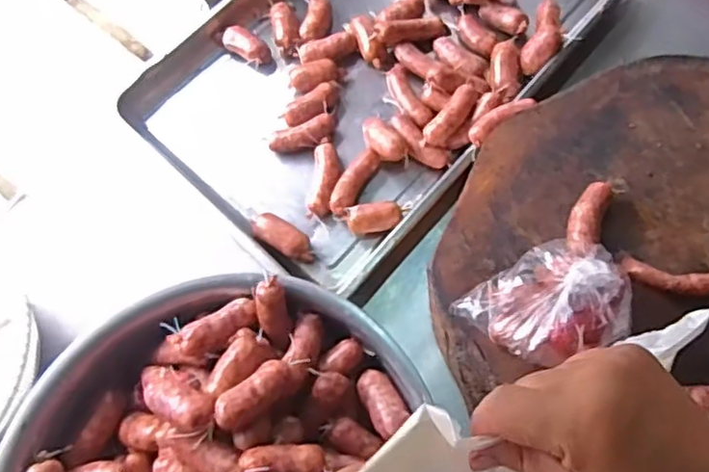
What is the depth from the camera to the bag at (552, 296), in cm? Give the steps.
Edge pixels: (455, 315), (613, 257)
Physical size parallel to the image plane ≈ 14.3 cm
Size in the image = √((613 − 455)² + (315 − 257)²) = 168 px
Focal length ≈ 650 px
Depth = focal length × physical size / size in the image = 650 × 14.3 / 168 = 55.3 cm
